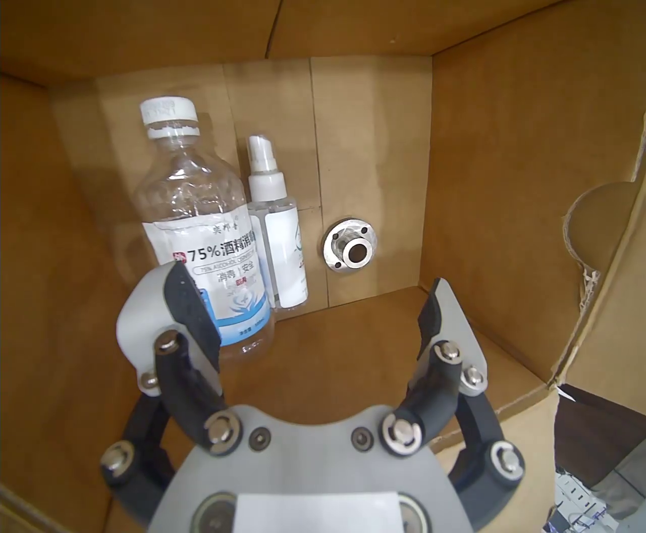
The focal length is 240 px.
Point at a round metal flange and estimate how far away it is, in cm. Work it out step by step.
Position in the image: (351, 241)
Edges: (350, 218), (350, 271)
Size in the image = 271 - 218 = 53 px
True size: about 4.8 cm
Distance = focal length * true size / size in the image = 240 * 4.8 / 53 = 21.7 cm
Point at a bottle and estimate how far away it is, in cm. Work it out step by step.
Position in the image: (192, 204)
Edges: (155, 98), (245, 355)
Size in the image = sqrt((245 - 155)^2 + (355 - 98)^2) = 272 px
True size: about 17.1 cm
Distance = focal length * true size / size in the image = 240 * 17.1 / 272 = 15.1 cm
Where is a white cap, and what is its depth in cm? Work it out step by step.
Position in the image: (265, 180)
Edges: (259, 135), (269, 201)
Size in the image = sqrt((269 - 259)^2 + (201 - 135)^2) = 67 px
True size: about 4.4 cm
Distance = focal length * true size / size in the image = 240 * 4.4 / 67 = 15.8 cm
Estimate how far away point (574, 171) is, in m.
0.123
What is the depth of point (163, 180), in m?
0.135
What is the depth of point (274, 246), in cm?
18.5
